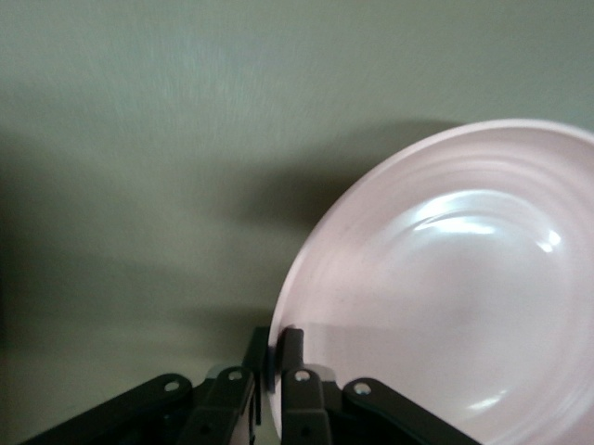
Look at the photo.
1. Figure out whether the spot at [141, 423] or the spot at [20, 349] is nearer the camera.
the spot at [141, 423]
2. Which has more distance from the camera: the spot at [369, 382] or the spot at [418, 63]?
the spot at [418, 63]
3. I'm checking: the spot at [463, 87] further than 4 in from the camera? Reply YES or NO.
YES
4. Tell me how far into the scene the spot at [563, 147] sits, measured from the camera. (Unit: inches)
5.6 in
5. If I'm looking through this camera, how far away is the spot at [487, 198]? (Unit: inches)
6.4 in
6. The spot at [141, 423] to the spot at [563, 147], how far? (Unit: inches)
7.0 in
